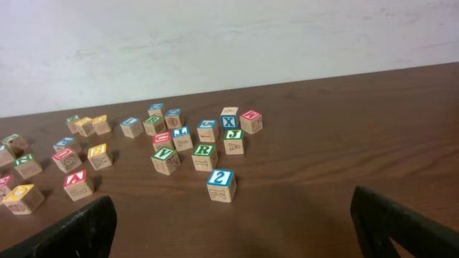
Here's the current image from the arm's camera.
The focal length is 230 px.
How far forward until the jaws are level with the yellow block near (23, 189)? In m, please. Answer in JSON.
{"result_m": 0.198}
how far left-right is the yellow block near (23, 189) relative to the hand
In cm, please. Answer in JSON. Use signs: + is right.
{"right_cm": -30.3}
